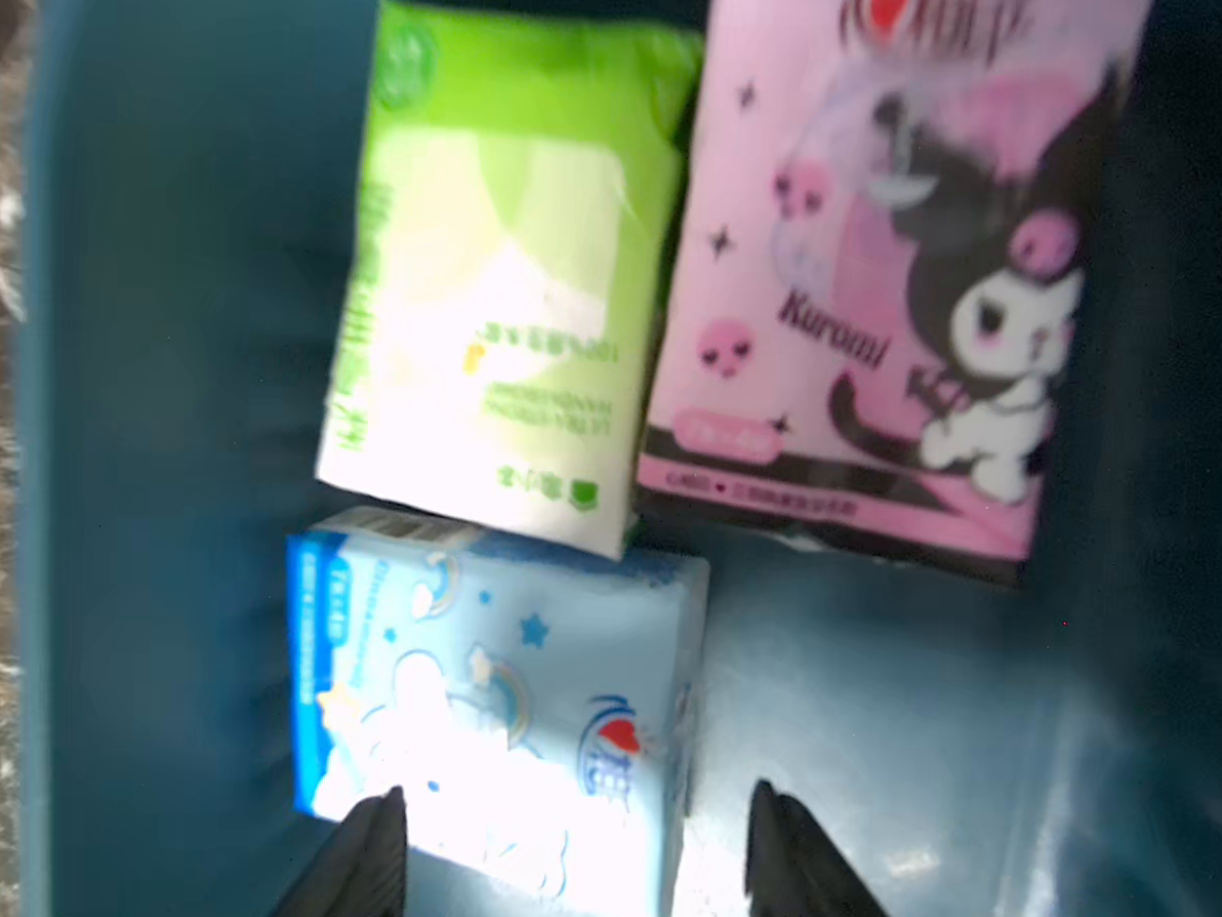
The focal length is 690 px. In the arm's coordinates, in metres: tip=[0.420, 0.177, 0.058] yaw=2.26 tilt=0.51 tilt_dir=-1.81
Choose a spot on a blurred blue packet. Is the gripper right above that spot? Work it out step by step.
Blurred blue packet: at (500, 682)
Where the gripper would land: (599, 769)
Offset right in the image ≈ -0.017 m
Offset up in the image ≈ 0.010 m
Image right, in the arm's axes = (cos(yaw), sin(yaw)) = (cos(2.26), sin(2.26)) = (-0.636, 0.772)
Image up, in the arm's axes = (-sin(yaw), cos(yaw)) = (-0.772, -0.636)
Move = offset right * image right + offset up * image up = -0.017 * (-0.636, 0.772) + 0.010 * (-0.772, -0.636) = (0.003, -0.019) m
Target = tip + move = (0.420, 0.177) + (0.003, -0.019) = (0.423, 0.158) m
Length of the move = sqrt(0.003^2 + (-0.019)^2) = 0.019 m
Lined up (within 0.02 m)? 0.019 < 0.02, so yes
